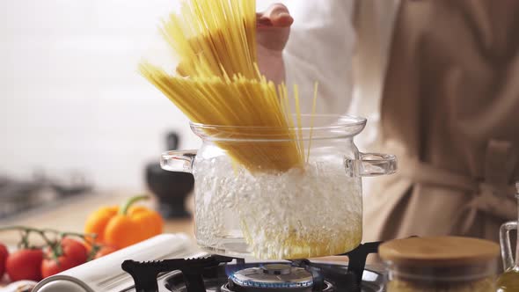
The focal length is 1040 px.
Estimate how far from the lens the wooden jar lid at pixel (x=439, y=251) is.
About 798 mm
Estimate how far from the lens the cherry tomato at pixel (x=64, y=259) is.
About 1165 mm
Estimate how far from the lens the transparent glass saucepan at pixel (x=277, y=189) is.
About 885 mm
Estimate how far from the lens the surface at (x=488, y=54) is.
About 1385 mm
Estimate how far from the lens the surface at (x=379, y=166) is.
About 913 mm
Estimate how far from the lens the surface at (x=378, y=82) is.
About 1461 mm
